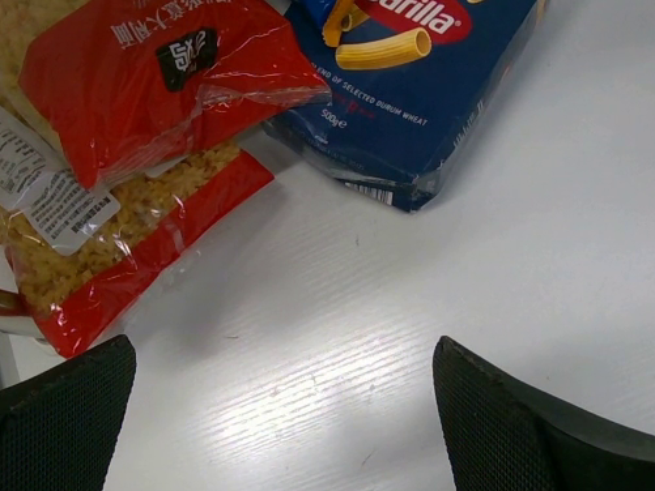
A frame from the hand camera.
- depth of the red pasta bag @ [145, 72]: 26.5 cm
- required lateral move for the red pasta bag @ [145, 72]: left
